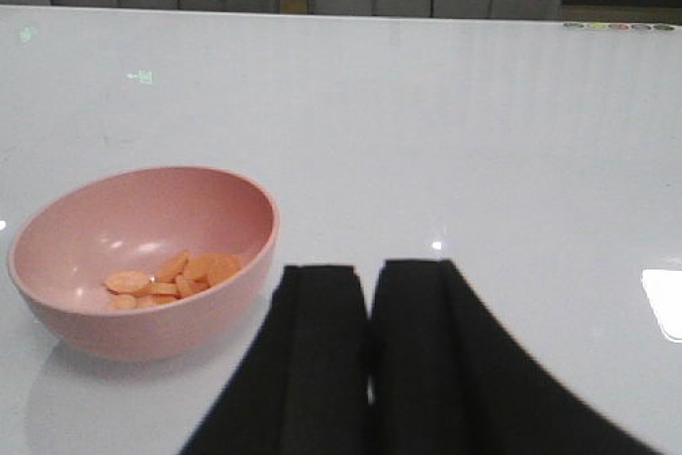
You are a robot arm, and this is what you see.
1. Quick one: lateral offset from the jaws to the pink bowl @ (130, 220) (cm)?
Left: 14.0 cm.
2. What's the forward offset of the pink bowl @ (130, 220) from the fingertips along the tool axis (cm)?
Around 26.1 cm.
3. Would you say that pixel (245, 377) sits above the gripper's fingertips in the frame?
No.
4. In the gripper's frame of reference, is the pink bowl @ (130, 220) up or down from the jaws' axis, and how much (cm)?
Down: 12.2 cm.
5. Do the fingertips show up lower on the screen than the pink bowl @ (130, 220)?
Yes.
